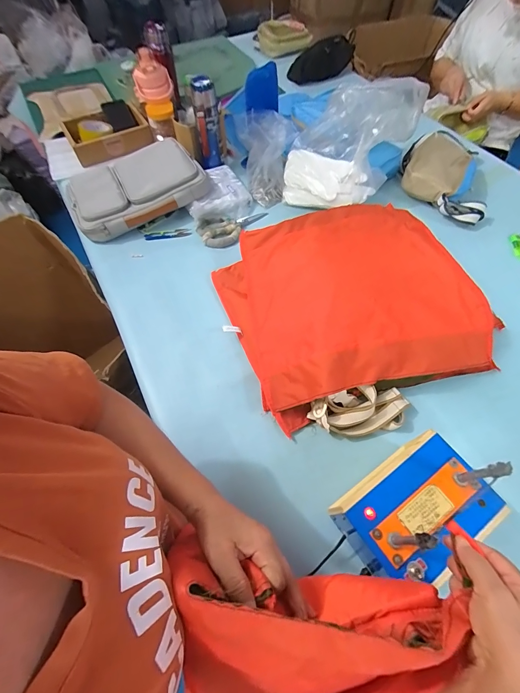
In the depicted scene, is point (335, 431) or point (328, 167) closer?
point (335, 431)

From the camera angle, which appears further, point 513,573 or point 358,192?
point 358,192

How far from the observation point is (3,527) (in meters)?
0.175

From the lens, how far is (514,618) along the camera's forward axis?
0.791 feet

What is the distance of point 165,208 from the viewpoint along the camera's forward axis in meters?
0.763

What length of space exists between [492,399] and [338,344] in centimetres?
32.2

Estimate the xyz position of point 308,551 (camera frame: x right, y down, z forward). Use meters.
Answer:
(0.072, 0.307, 0.467)

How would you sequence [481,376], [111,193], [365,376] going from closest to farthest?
[365,376] → [481,376] → [111,193]

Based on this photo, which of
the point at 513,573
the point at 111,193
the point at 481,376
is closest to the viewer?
the point at 513,573

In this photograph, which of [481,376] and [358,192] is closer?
[481,376]

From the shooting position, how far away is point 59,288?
1009mm

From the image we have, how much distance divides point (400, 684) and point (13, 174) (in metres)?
1.939

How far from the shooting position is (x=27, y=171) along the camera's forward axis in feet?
4.526

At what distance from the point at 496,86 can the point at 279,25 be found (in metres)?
0.790

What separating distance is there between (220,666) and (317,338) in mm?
416

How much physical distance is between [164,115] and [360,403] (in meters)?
0.872

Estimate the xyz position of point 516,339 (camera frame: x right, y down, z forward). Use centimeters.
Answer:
(53.1, -1.4, 64.7)

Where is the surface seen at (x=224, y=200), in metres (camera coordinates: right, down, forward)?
(-0.091, -0.372, 0.797)

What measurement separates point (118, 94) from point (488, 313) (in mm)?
1225

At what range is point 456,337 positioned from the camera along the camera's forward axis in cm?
56.2

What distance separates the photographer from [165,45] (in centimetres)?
80.6

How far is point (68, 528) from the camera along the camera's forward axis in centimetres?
20.4

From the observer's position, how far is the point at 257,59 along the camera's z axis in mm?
1248
